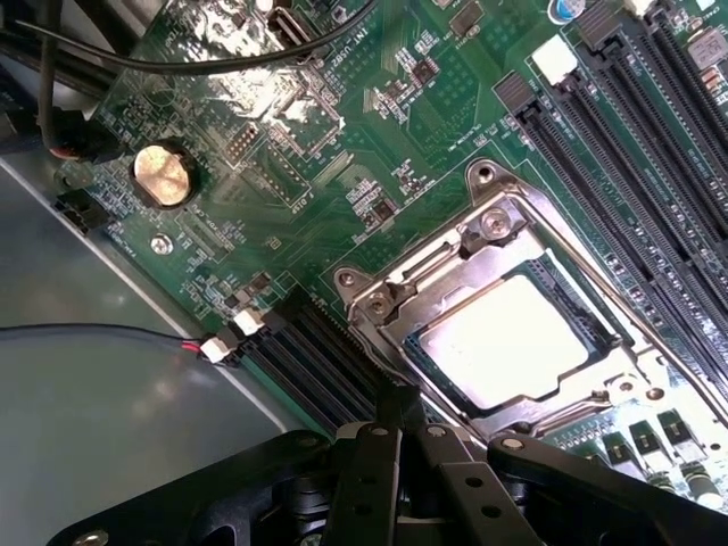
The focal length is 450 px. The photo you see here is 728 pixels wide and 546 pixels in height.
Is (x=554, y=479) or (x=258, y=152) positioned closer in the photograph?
(x=554, y=479)

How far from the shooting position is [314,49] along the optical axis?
0.353 ft

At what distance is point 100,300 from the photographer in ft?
0.516

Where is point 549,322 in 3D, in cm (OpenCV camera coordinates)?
(5.9, 1.4, 14.0)

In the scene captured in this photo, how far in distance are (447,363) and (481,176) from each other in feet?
0.208

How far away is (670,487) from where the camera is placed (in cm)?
16.7

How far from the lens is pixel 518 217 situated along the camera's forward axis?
12.8cm

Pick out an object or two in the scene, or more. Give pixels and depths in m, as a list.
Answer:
- cpu [513,341]: 0.145 m
- round coin battery [163,173]: 0.148 m

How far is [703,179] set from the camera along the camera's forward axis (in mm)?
117

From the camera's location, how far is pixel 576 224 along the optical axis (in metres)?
0.131

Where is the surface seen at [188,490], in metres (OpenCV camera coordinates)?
(-0.034, 0.041, 0.085)

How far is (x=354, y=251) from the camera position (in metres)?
0.152

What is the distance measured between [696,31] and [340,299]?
0.124m

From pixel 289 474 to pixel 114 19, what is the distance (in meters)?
0.158

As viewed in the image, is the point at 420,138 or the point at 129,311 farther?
the point at 129,311

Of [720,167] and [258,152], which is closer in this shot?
[720,167]

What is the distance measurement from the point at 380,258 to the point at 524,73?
0.227 feet

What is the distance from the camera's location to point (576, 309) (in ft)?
0.454
